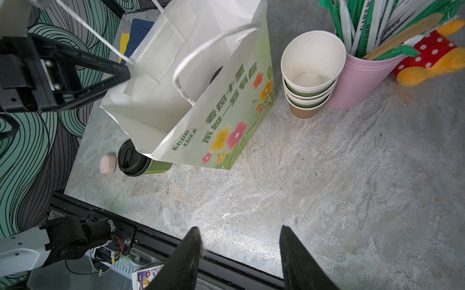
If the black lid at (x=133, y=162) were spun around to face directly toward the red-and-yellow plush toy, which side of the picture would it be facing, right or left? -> right
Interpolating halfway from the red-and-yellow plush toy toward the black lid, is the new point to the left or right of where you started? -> left
